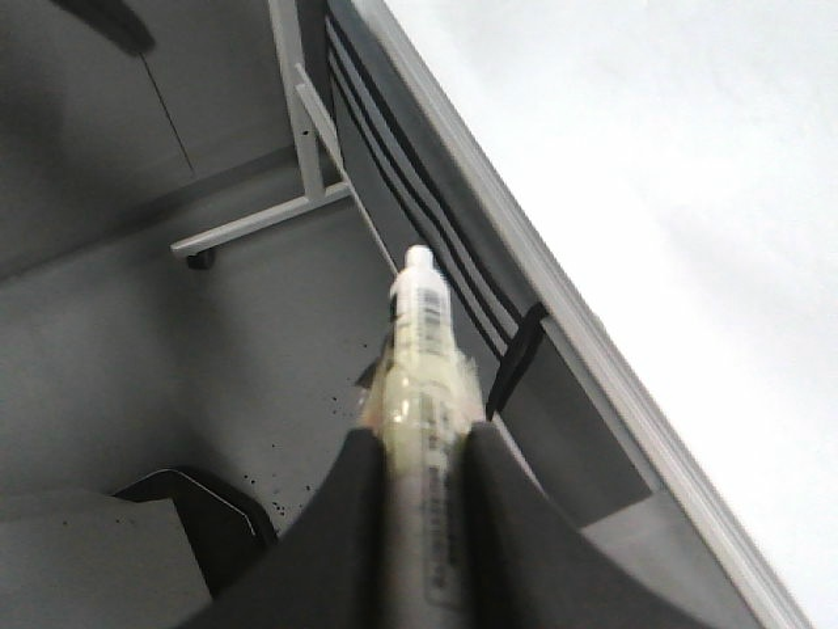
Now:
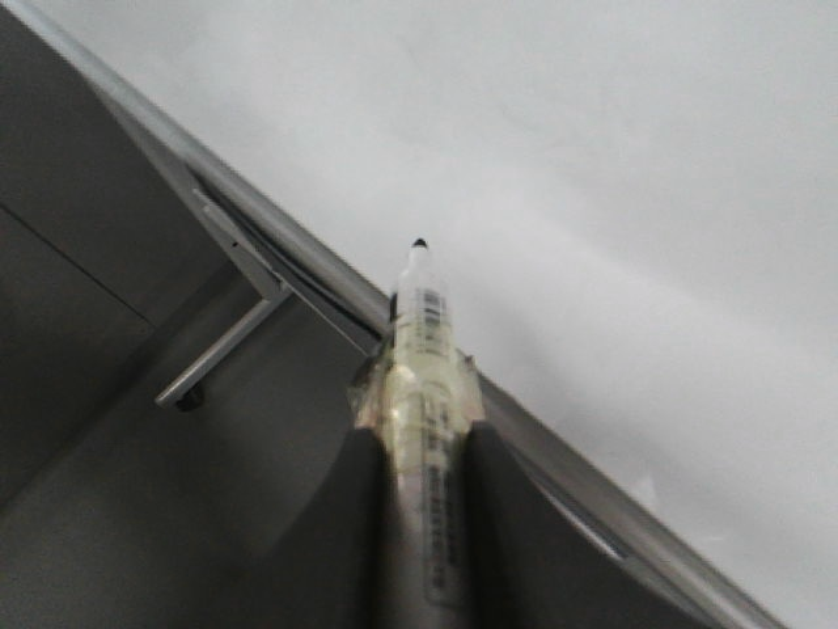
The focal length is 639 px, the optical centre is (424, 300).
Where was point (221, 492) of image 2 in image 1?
[200, 353]
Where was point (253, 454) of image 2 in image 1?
[241, 331]
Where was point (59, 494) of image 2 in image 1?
[47, 295]
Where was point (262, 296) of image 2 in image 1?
[305, 193]
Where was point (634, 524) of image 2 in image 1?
[668, 468]
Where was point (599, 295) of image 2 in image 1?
[734, 263]
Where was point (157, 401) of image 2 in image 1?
[172, 248]
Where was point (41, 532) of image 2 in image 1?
[17, 322]
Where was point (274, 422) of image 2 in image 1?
[271, 311]
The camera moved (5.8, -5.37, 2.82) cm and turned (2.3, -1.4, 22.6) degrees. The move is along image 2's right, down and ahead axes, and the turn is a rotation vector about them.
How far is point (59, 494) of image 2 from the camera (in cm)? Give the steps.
Same point in image 1: (47, 295)
Lens distortion: small
Corrected for the turn = (47, 295) rotated by (-2.3, 1.4, -22.6) degrees = (97, 461)
Disparity in x = 97 - 59 = 38 px
Pixels from centre = 97 - 424 = -327 px
Depth = (focal length · move right - pixels from centre · move ahead) / disparity = (639 · 5.8 - (-327) · 2.82) / 38 = (3706.2 - (-922.14)) / 38 = 4628.34 / 38 = 121.8 cm
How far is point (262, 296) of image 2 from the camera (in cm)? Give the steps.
Same point in image 1: (305, 193)
Lens distortion: small
Corrected for the turn = (305, 193) rotated by (-2.3, 1.4, -22.6) degrees = (295, 269)
Disparity in x = 295 - 262 = 33 px
Pixels from centre = 295 - 424 = -129 px
Depth = (focal length · move right - pixels from centre · move ahead) / disparity = (639 · 5.8 - (-129) · 2.82) / 33 = (3706.2 - (-363.78)) / 33 = 4069.98 / 33 = 123.3 cm
